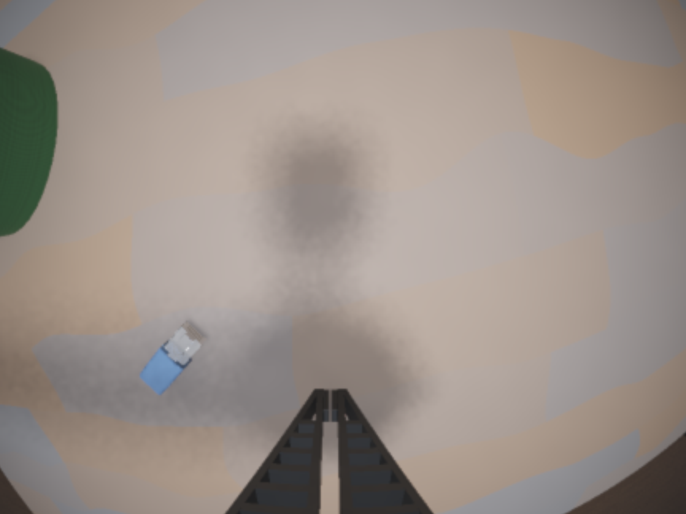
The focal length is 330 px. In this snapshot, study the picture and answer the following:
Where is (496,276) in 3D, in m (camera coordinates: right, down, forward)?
(0.066, 0.009, 0.133)

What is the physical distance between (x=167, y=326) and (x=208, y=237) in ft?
0.154

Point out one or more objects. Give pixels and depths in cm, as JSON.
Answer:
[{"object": "plug", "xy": [172, 359], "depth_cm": 12.4}]

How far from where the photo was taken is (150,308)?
0.433 ft

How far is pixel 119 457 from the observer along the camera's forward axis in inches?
5.81

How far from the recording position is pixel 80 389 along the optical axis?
0.140m

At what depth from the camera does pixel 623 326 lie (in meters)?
0.139

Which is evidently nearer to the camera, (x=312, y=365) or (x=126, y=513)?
(x=312, y=365)

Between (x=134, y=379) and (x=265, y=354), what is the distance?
0.076 metres

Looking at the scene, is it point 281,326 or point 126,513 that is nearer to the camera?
point 281,326

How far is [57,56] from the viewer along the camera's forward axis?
11.0 cm

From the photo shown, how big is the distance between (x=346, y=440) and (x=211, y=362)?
7.5 cm

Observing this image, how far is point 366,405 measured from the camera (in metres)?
0.141

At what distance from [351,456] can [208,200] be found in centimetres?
10.7

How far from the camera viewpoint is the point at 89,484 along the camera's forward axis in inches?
6.05

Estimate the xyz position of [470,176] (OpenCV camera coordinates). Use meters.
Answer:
(0.052, -0.032, 0.126)

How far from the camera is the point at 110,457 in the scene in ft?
0.485
